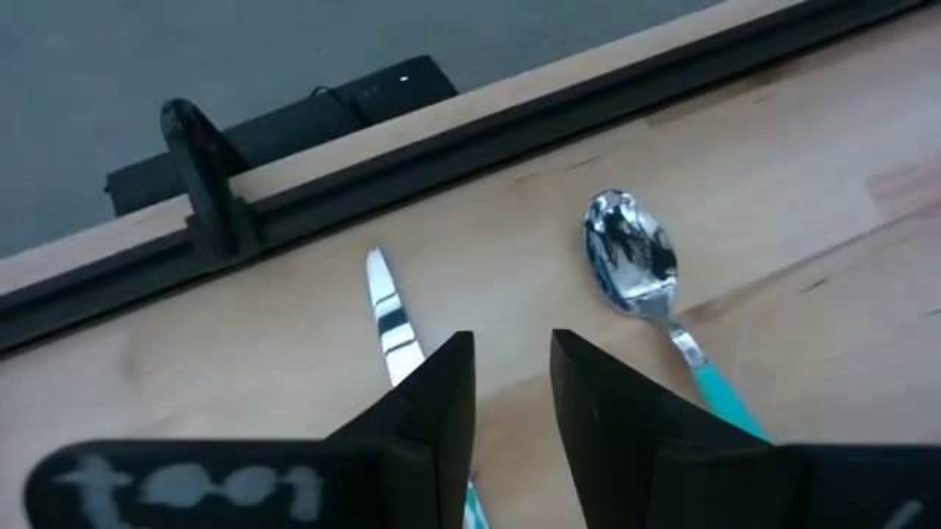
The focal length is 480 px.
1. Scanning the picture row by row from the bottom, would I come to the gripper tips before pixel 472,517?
no
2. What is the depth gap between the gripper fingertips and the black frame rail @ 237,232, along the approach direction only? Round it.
about 4 inches
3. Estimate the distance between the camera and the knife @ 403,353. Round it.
about 8 inches
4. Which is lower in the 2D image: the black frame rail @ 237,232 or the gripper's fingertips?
the gripper's fingertips
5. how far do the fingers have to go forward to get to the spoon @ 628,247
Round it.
about 4 inches
